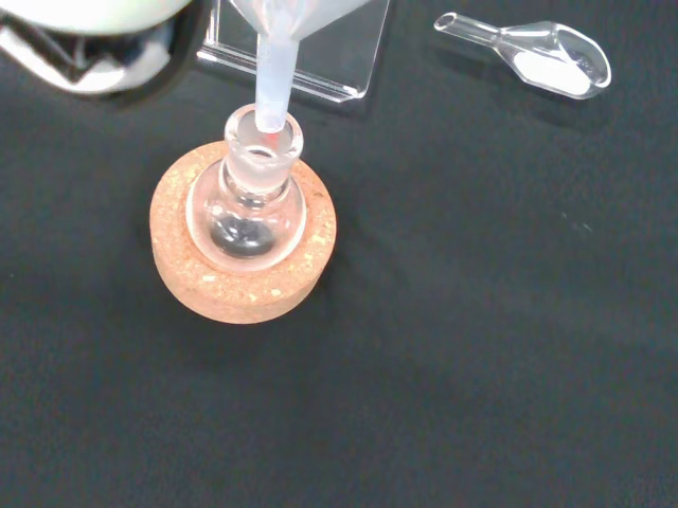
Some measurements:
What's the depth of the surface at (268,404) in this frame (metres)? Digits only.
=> 0.275
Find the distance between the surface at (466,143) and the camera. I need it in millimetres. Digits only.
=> 353
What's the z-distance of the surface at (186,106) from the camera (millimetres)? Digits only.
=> 322
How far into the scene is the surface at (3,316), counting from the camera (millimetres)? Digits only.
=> 264
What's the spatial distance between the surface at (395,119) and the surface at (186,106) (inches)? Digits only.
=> 4.3
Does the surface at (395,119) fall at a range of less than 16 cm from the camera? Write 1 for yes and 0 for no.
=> 0
